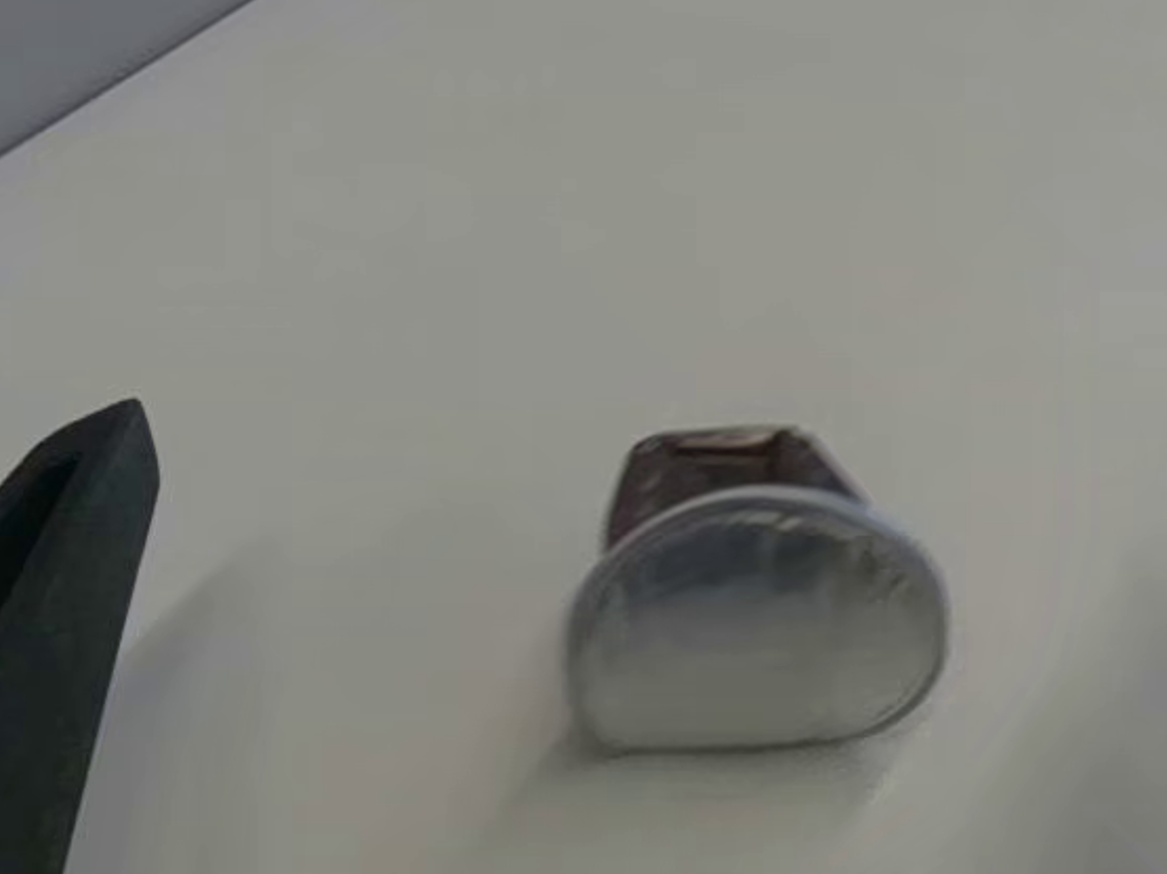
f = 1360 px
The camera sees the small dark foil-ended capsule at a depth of five inches.
